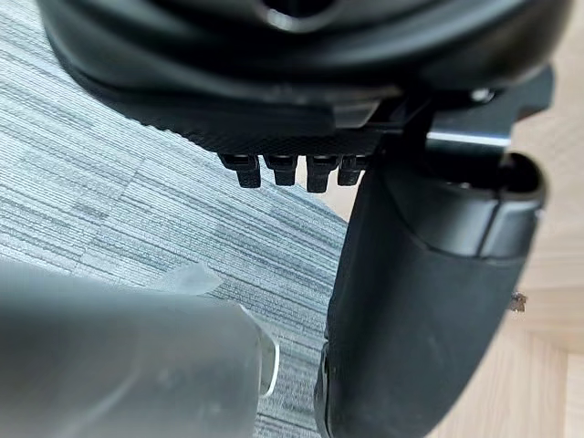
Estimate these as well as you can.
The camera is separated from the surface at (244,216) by 50.0cm.
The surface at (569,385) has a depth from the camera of 56.8cm.
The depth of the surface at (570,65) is 17.9cm.
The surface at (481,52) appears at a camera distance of 3.9cm.
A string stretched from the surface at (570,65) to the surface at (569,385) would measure 69.9cm.
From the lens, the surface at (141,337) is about 8.7cm away.
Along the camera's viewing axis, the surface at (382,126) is 5.4cm out.
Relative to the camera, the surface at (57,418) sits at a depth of 6.2cm.
